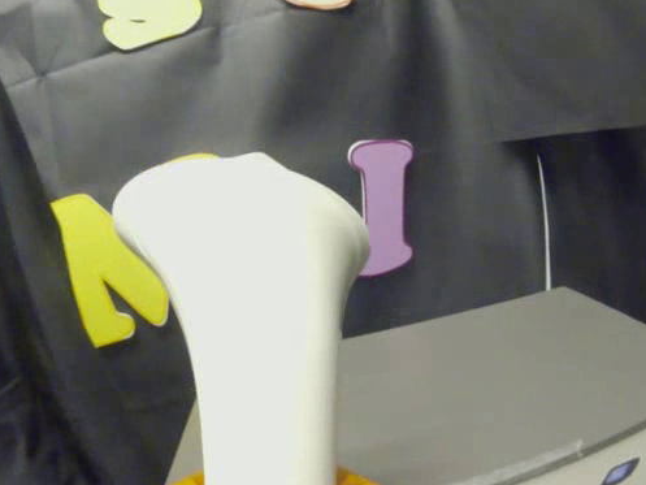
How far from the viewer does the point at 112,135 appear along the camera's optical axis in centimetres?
64.0

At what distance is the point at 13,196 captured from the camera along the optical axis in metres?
0.28

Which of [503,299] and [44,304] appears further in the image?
[503,299]

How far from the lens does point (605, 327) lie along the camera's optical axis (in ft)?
1.32

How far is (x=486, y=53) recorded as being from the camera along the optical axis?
0.69m

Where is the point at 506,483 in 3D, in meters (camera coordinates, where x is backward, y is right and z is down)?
(-0.219, 0.132, 0.178)

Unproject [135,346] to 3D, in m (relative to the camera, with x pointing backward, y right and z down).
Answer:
(-0.674, -0.334, 0.207)

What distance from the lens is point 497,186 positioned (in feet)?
2.56

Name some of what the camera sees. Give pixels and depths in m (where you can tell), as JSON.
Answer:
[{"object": "white garment steamer", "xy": [259, 389]}, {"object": "grey cabinet", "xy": [512, 401], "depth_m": 0.312}]

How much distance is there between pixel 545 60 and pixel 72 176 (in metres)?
0.83

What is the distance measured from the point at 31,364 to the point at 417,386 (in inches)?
13.77

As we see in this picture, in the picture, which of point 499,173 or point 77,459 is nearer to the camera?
point 77,459

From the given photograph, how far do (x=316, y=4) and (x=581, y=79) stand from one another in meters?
0.50

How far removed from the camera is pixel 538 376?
342mm

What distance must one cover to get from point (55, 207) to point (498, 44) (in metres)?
0.85

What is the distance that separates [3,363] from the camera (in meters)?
0.25

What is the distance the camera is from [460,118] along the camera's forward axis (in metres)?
0.76

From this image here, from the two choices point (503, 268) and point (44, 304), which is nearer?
point (44, 304)
